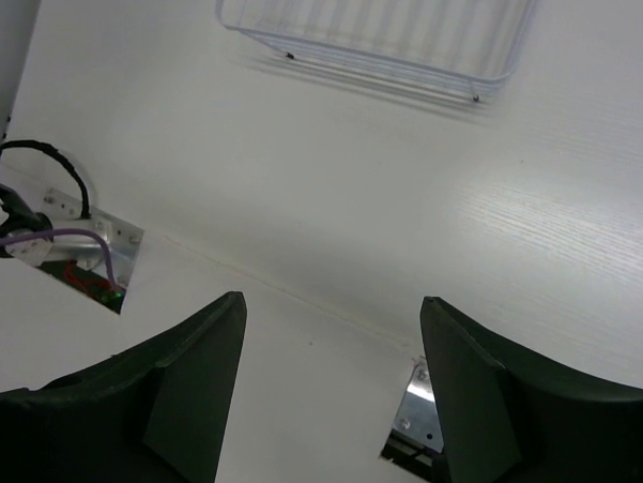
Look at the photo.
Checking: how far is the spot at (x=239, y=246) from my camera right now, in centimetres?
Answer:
55.4 cm
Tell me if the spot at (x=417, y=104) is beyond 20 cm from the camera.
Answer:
yes
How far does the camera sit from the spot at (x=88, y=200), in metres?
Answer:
0.643 m
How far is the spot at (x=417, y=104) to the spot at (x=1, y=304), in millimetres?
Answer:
727 mm
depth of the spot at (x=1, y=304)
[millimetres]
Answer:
708 mm
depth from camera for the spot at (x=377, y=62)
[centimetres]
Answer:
49.0 cm
